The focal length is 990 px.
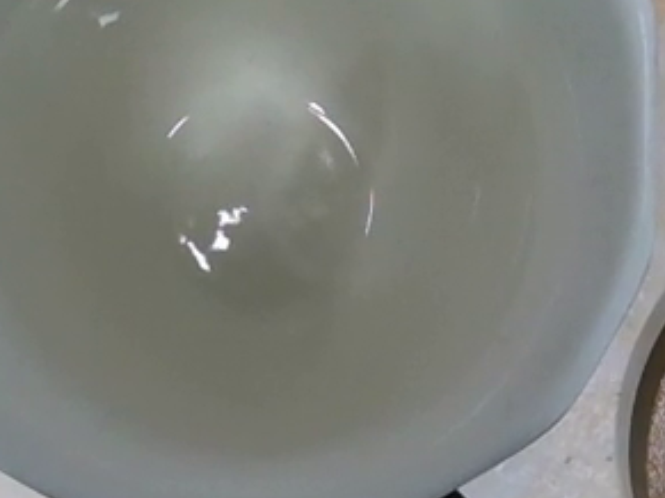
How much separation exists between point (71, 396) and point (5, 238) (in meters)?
0.019

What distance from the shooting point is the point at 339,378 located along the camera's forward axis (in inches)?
4.61

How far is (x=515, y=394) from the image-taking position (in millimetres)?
100

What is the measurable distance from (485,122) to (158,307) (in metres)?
0.046

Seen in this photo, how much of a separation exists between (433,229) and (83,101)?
1.78 inches

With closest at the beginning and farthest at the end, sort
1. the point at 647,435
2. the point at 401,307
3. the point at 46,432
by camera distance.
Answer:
the point at 46,432 < the point at 401,307 < the point at 647,435

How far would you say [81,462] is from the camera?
0.096m

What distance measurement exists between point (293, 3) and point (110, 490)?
0.064 metres

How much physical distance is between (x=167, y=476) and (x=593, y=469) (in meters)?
0.145

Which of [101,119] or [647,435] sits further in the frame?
[647,435]

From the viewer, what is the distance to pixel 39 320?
4.21 inches

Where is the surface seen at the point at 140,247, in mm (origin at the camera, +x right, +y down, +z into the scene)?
(-24, 0, 125)

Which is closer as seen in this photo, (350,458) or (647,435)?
(350,458)

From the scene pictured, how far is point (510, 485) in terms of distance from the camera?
0.220 meters

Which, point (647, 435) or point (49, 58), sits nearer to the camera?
point (49, 58)

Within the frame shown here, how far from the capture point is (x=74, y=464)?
0.311 feet

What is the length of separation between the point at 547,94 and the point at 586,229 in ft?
0.055

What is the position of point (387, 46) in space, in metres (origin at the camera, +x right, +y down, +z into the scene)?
(0.007, -0.025, 0.126)

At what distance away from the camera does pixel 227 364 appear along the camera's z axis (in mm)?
121

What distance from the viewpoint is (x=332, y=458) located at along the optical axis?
0.334ft

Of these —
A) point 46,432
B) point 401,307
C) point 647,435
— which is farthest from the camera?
point 647,435

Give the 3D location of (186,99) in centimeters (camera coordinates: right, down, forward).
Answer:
(-1.9, -1.9, 12.9)

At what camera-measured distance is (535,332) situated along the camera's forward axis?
10.4 cm
